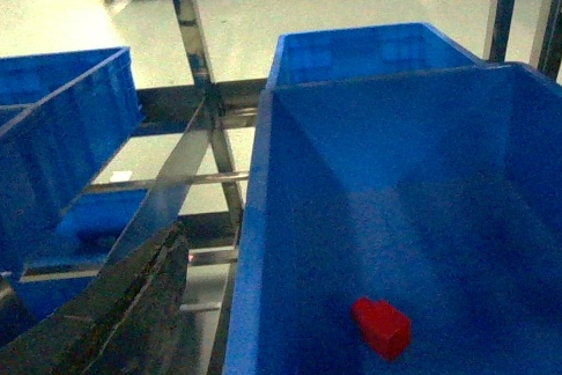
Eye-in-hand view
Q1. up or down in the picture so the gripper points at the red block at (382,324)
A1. down

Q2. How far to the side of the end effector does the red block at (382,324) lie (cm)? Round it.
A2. right: 3

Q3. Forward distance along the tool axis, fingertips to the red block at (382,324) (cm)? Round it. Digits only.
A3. 20

